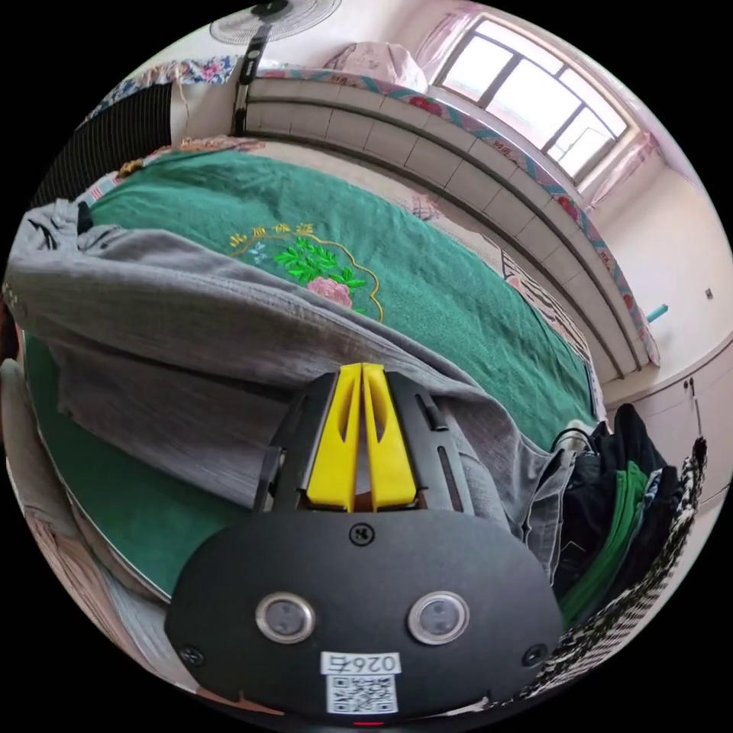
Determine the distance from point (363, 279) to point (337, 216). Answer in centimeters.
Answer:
It comes to 23.8 cm.
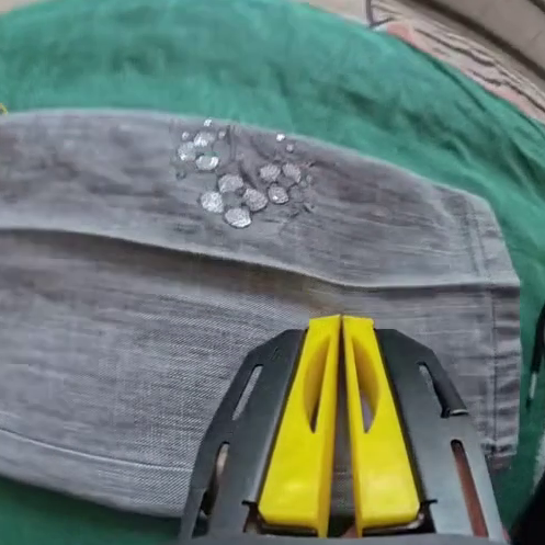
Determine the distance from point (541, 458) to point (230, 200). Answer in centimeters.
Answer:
It comes to 41.9 cm.
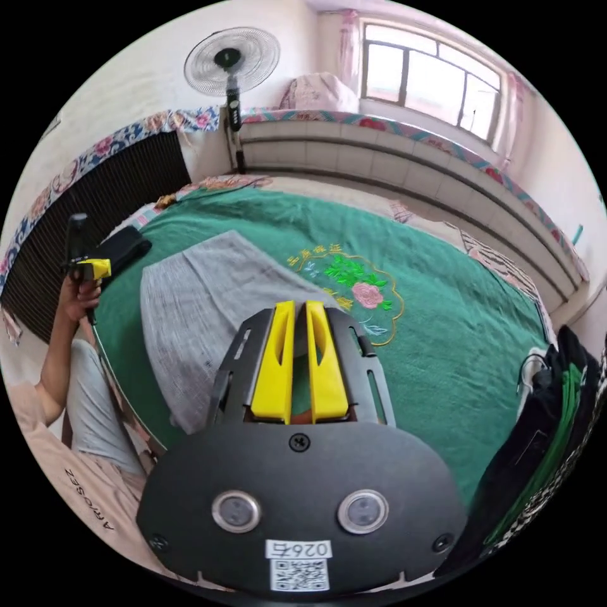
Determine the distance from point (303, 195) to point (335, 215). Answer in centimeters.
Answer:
It comes to 33.4 cm.
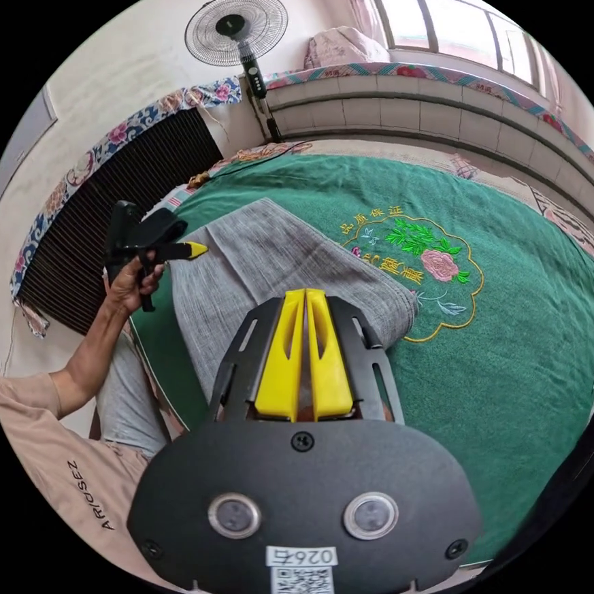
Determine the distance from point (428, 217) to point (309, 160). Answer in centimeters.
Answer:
It comes to 62.3 cm.
